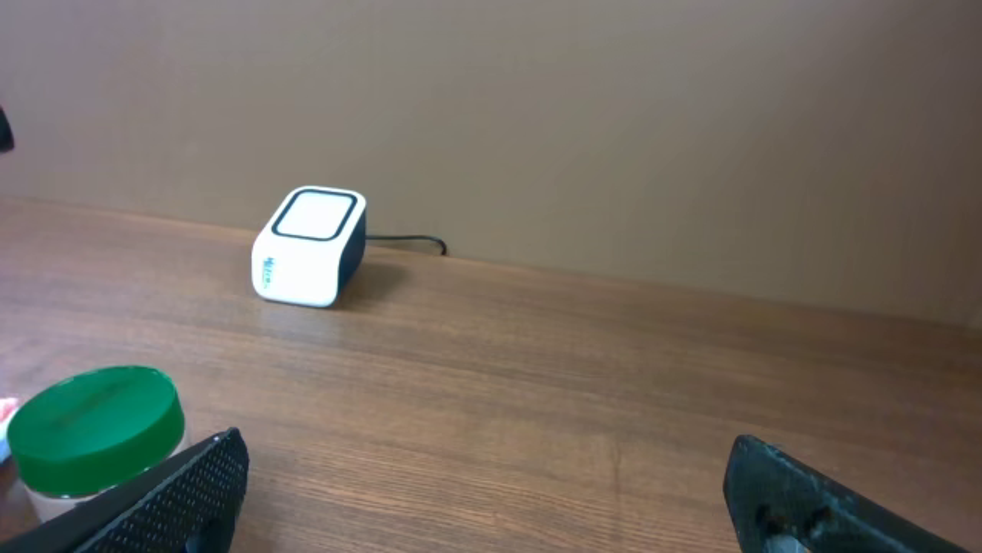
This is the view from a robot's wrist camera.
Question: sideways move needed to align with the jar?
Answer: left: 17.6 cm

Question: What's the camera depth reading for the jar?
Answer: 22.4 cm

